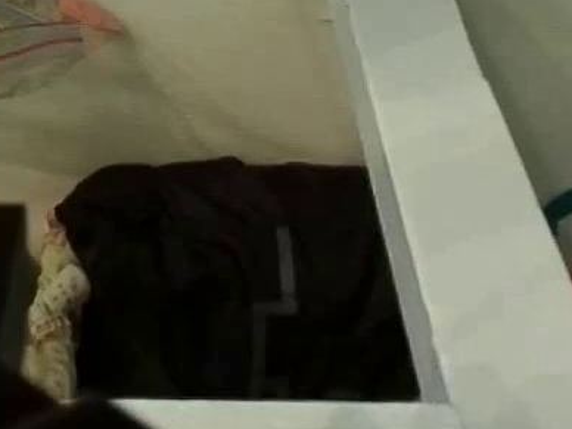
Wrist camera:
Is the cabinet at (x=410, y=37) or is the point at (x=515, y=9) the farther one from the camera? Of the cabinet at (x=410, y=37) and the point at (x=515, y=9), the more distant from the viewpoint is the point at (x=515, y=9).
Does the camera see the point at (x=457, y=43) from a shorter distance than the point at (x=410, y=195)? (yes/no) No.
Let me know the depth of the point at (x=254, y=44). The image puts the point at (x=254, y=44) at a depth of 22.2 inches.
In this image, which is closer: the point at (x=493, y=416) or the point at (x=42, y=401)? Between the point at (x=493, y=416) and the point at (x=42, y=401), the one closer to the camera is the point at (x=42, y=401).
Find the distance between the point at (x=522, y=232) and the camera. Judging by eye, the point at (x=522, y=232) is 14.1 inches from the camera.
